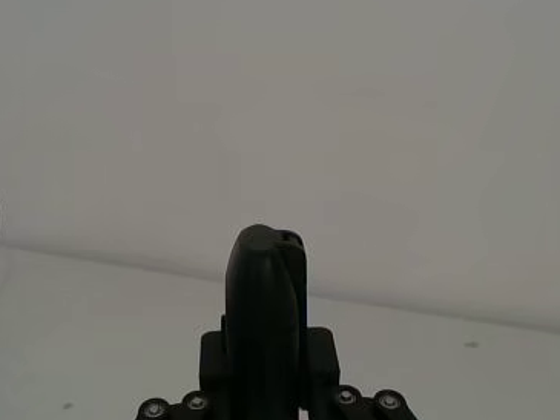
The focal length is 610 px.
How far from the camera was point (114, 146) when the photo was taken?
1.758ft

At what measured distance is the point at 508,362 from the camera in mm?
465

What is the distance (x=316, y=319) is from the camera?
0.49 meters

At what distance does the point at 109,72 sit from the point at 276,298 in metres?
0.41

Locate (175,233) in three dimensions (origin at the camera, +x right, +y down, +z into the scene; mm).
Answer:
(-98, 22, 562)

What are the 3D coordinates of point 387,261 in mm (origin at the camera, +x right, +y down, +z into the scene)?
(93, 45, 533)

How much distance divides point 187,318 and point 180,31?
0.768 ft

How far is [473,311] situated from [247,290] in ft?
1.41

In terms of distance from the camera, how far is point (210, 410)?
0.486ft

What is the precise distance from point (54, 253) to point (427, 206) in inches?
14.23

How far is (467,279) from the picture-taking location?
1.720ft

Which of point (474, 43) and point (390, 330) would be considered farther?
point (390, 330)

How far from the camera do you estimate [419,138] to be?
0.48 m

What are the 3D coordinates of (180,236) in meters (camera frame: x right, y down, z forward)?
(-0.094, 0.025, 0.562)

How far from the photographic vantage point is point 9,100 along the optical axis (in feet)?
1.76

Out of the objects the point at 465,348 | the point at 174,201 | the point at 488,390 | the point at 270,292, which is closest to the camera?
the point at 270,292

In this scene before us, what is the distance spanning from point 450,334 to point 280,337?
0.37 m

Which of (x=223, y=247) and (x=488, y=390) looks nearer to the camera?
(x=488, y=390)

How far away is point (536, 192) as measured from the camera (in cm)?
48.2

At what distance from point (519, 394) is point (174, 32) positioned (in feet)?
1.24

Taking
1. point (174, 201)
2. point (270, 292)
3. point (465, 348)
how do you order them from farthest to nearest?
point (174, 201)
point (465, 348)
point (270, 292)

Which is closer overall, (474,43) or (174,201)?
(474,43)

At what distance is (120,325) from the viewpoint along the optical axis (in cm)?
48.2
